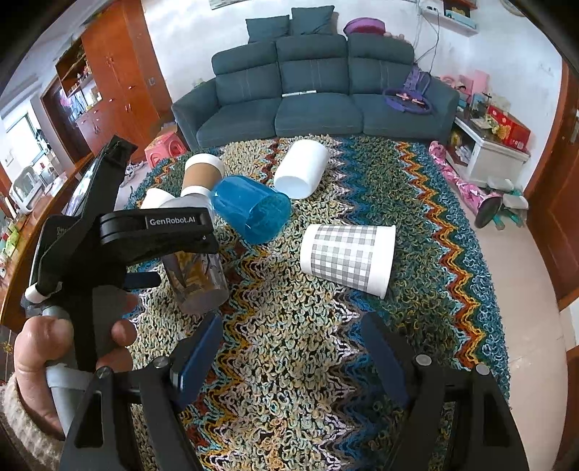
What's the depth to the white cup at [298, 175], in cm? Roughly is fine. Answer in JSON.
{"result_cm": 28}
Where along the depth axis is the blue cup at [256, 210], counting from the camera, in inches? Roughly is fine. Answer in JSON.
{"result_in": 9}
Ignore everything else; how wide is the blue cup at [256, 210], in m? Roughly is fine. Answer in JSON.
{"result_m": 0.06}
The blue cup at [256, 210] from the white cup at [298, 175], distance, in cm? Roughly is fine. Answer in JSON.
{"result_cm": 8}
